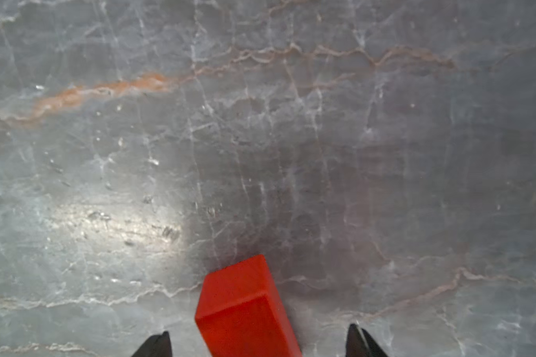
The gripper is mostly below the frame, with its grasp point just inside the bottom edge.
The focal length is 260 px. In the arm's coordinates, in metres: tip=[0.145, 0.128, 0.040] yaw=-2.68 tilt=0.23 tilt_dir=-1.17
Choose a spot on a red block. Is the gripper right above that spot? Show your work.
Red block: at (253, 345)
Spot straight below the gripper: (251, 350)
Offset right in the picture ≈ 0.000 m
Offset up in the picture ≈ 0.001 m
Picture right, in the arm's axes = (cos(yaw), sin(yaw)) = (cos(-2.68), sin(-2.68)) = (-0.895, -0.445)
Picture up, in the arm's axes = (-sin(yaw), cos(yaw)) = (0.445, -0.895)
Move = offset right × picture right + offset up × picture up = 0.000 × (-0.895, -0.445) + 0.001 × (0.445, -0.895) = (0.000, -0.001) m
New position = tip + move = (0.145, 0.128) + (0.000, -0.001) = (0.145, 0.127) m
Distance to move = √(0.000² + (-0.001)²) = 0.001 m
Lined up (within 0.02 m)? 0.001 < 0.02, so yes
